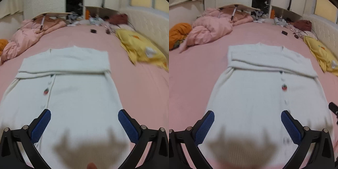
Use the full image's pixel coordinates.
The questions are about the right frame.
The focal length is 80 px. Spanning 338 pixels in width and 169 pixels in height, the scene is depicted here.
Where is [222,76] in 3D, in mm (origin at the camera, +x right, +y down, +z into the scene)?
(-107, -28, 265)

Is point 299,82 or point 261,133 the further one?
point 299,82

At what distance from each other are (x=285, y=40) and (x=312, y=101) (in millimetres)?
607

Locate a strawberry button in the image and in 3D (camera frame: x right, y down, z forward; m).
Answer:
[284, 87], at (0.113, 0.011, 0.277)

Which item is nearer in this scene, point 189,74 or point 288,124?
point 288,124

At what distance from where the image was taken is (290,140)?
0.17m

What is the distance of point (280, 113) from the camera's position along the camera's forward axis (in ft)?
0.72

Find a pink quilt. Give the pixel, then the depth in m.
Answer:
(211, 31), 0.429 m

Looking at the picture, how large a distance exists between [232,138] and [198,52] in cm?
48.8

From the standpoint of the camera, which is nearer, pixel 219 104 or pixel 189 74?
pixel 219 104

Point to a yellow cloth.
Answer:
[323, 57]

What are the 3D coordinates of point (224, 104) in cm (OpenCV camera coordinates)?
(-8.1, 5.8, 21.3)

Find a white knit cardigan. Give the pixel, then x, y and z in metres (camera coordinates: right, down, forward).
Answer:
[258,93], at (0.015, 0.029, 0.254)

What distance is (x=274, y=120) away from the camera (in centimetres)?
20.7

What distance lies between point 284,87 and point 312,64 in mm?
387

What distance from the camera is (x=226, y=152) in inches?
5.22

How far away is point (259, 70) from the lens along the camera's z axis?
315mm

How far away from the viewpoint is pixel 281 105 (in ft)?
0.78

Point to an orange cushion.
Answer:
(176, 35)

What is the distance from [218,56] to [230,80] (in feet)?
0.59

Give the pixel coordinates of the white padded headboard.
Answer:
(332, 37)

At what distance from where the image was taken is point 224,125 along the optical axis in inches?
6.93

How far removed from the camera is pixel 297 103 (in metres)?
0.24
